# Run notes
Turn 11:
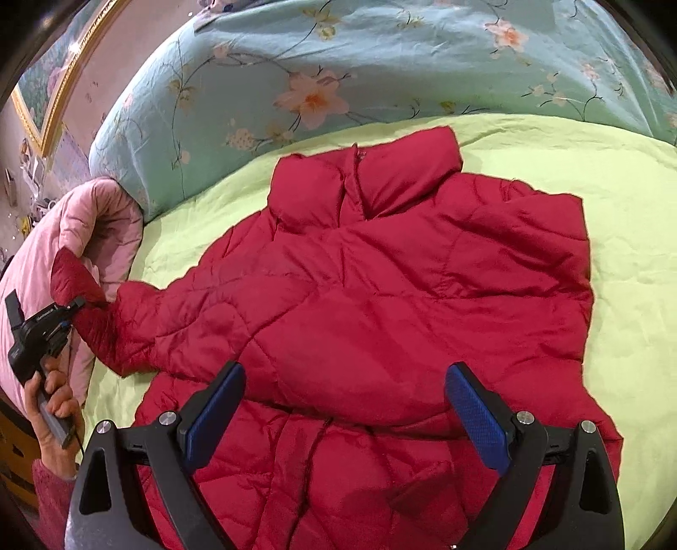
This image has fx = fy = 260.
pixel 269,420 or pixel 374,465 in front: Pixel 374,465
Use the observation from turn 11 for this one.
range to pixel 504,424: 0.06 m
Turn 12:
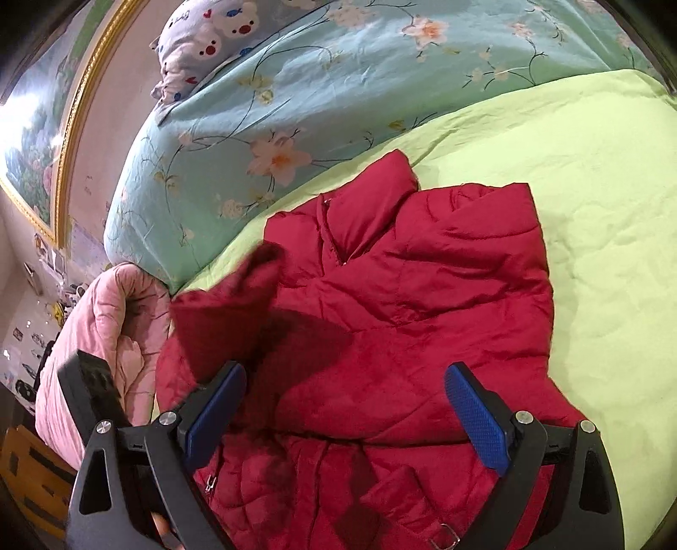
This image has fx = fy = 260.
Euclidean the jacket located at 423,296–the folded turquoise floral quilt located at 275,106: 0.35 m
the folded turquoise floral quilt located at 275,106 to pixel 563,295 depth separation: 0.16 m
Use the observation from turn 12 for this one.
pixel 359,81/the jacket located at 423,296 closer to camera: The jacket located at 423,296
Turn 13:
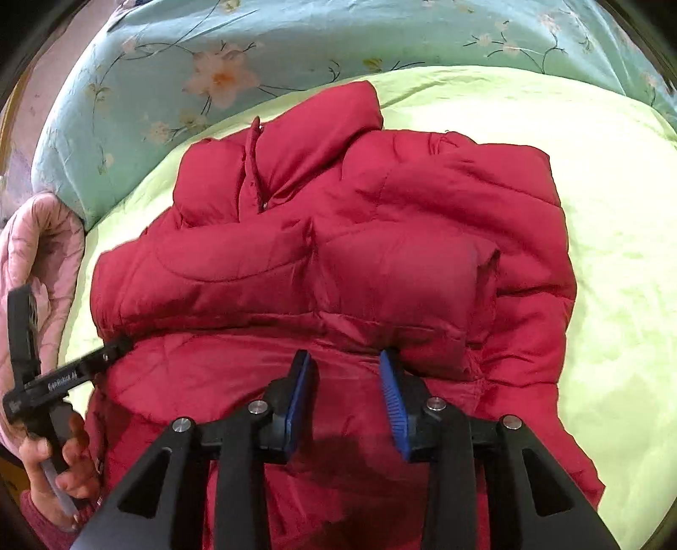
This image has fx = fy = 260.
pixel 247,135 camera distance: 0.23 m
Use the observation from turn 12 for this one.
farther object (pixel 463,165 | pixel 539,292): Pixel 463,165
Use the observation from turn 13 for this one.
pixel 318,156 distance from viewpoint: 0.19 m
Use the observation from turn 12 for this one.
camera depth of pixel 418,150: 0.33 m
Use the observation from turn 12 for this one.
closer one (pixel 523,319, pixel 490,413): Pixel 490,413
